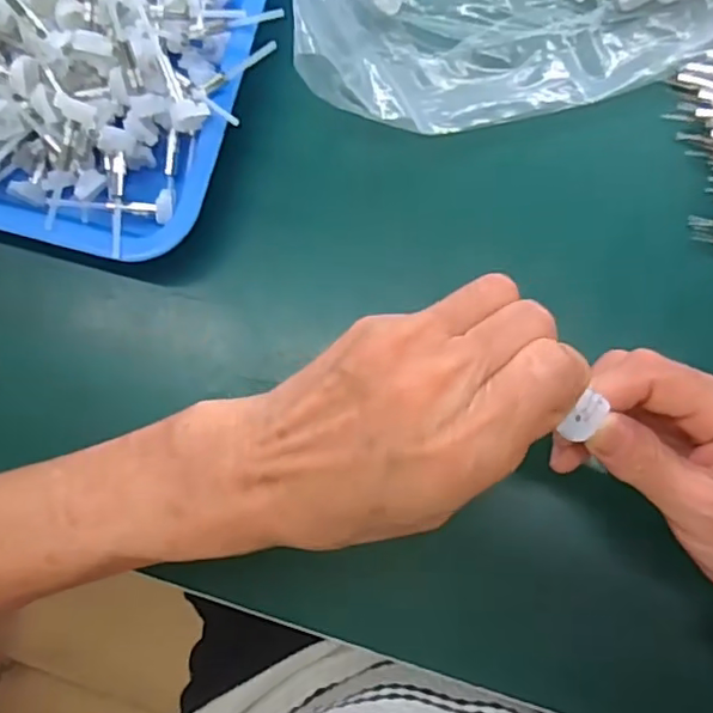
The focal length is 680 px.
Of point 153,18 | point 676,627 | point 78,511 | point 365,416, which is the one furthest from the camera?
point 153,18

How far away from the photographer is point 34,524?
0.778 ft

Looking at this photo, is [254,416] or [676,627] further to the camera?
[676,627]

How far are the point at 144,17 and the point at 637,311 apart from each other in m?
0.296

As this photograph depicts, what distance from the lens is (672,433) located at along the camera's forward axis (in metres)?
0.265

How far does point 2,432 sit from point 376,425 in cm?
27.5

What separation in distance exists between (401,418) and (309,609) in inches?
7.81

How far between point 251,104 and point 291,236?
0.230 ft

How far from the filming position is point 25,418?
1.272 ft

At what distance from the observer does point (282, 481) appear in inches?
8.75

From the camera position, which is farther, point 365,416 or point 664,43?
point 664,43

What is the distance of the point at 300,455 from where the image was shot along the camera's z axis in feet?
0.722

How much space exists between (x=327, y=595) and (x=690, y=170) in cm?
29.1

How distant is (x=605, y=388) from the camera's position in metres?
0.249

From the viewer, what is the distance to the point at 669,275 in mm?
352

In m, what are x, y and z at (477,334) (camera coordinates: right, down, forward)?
(0.038, -0.006, 0.210)

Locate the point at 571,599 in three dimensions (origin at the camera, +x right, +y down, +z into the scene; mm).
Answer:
(118, 135, 360)

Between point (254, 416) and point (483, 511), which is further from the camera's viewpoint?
point (483, 511)

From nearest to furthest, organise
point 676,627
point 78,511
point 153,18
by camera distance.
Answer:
point 78,511, point 676,627, point 153,18

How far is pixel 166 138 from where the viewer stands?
1.283 ft

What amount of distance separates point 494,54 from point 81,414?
30.0cm

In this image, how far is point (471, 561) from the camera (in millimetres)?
375

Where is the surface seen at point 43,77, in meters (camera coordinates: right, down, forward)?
(-0.157, -0.139, 0.367)
